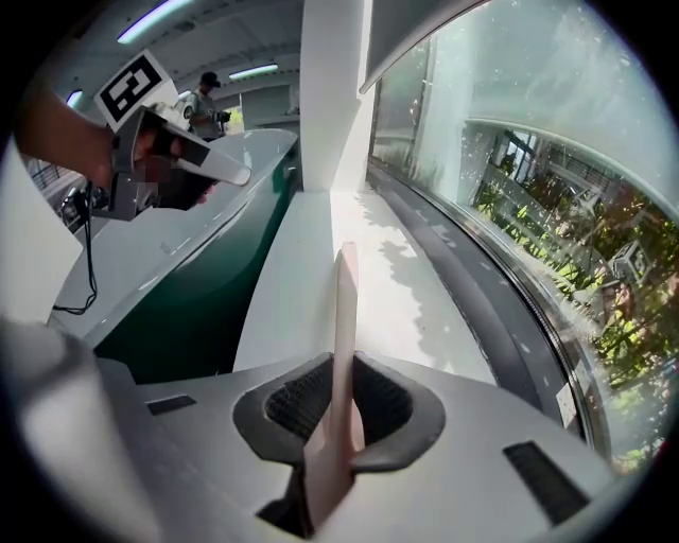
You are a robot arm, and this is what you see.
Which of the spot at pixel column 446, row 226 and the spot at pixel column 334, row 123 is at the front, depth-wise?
the spot at pixel column 446, row 226
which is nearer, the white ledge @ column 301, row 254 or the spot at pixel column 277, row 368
the spot at pixel column 277, row 368
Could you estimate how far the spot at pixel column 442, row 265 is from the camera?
approximately 23.3 cm
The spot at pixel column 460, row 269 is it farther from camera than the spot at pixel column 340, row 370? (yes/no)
yes
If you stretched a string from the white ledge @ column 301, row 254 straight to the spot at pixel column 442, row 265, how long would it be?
approximately 23.4 cm
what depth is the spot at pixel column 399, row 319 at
approximately 18.7 cm
